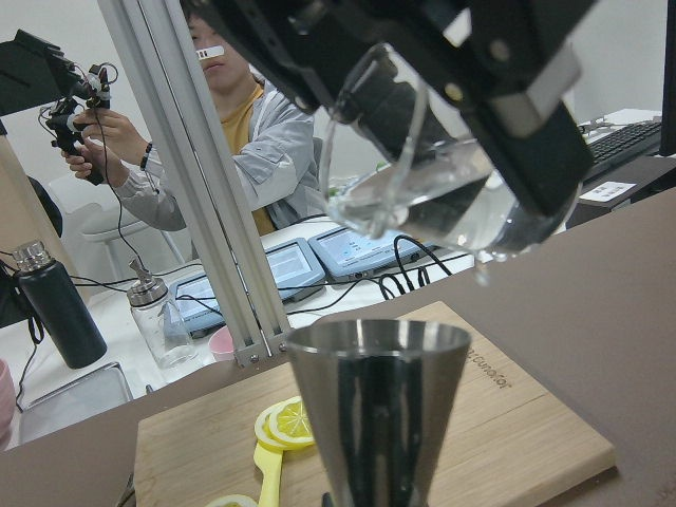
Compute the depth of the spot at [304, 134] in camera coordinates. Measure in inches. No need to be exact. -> The depth is 48 inches.
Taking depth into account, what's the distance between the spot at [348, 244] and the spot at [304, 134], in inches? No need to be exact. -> Somewhere around 15 inches.
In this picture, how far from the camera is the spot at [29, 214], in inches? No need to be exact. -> It's roughly 39 inches from the lens.
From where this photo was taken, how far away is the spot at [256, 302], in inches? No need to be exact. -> I'd estimate 20 inches.
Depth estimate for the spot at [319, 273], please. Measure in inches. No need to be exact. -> About 35 inches from the camera.
